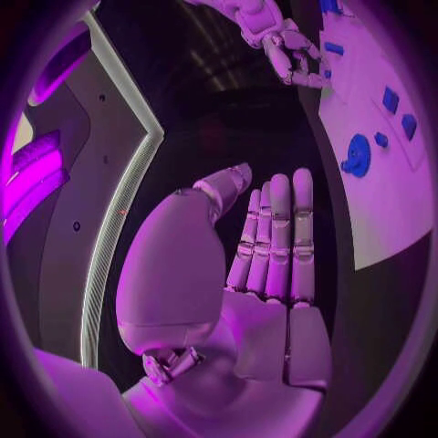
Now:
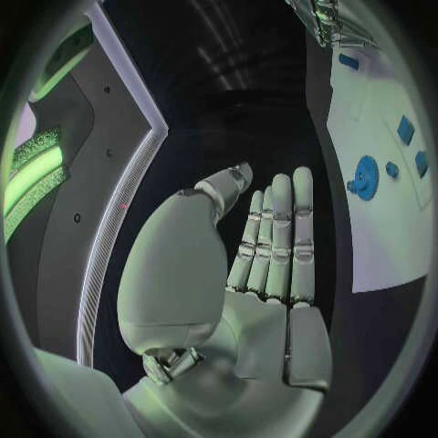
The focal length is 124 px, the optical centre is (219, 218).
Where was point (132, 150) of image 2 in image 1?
[129, 155]
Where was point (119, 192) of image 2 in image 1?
[118, 198]
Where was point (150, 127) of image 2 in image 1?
[146, 132]
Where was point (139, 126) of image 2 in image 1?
[135, 131]
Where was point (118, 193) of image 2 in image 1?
[116, 199]
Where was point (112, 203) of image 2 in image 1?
[111, 209]
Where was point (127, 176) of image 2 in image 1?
[125, 182]
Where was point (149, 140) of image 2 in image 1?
[145, 144]
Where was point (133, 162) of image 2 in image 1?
[131, 168]
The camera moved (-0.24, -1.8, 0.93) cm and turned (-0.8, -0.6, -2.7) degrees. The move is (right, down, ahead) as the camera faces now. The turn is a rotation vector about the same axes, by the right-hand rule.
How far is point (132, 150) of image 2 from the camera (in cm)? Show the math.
Same point in image 1: (129, 155)
Lens distortion: too large to triangulate
Depth ≈ 126.4 cm
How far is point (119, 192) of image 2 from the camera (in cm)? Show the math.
Same point in image 1: (118, 198)
Lens distortion: too large to triangulate
Depth ≈ 111.8 cm
